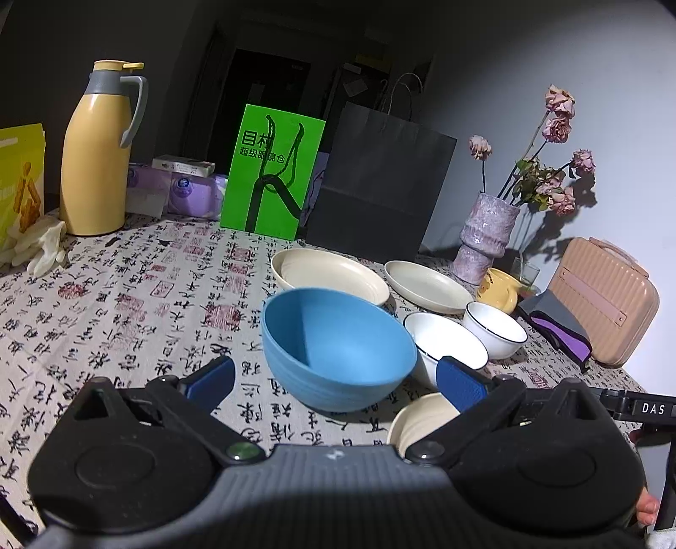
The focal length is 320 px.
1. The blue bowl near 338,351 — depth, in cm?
36.0 centimetres
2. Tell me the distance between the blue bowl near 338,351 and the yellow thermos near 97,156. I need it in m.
0.499 metres
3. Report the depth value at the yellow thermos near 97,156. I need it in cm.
38.7 centimetres
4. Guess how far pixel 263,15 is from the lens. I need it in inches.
121.2 inches
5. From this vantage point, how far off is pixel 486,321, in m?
0.509 metres
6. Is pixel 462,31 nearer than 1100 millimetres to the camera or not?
no
